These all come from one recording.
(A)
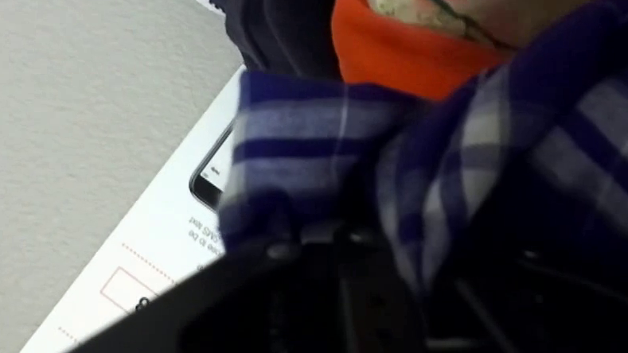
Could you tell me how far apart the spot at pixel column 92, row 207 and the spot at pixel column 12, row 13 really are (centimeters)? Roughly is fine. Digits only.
21
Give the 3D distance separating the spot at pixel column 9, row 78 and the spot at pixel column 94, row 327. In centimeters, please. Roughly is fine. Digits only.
26
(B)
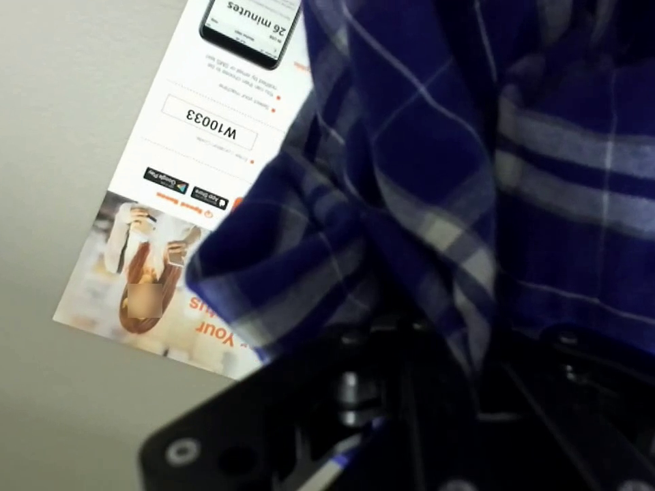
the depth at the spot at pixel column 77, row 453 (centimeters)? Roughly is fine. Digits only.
72
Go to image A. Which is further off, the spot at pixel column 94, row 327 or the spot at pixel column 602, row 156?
spot at pixel column 94, row 327
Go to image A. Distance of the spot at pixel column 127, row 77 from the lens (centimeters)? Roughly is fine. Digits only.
57
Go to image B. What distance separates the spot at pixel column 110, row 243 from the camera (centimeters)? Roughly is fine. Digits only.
72
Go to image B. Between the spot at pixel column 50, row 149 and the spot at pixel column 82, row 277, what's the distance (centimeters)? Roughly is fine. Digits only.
19
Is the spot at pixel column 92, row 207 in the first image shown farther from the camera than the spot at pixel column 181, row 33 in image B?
Nope.
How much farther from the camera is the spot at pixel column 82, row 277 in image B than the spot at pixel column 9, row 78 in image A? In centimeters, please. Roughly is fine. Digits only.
17
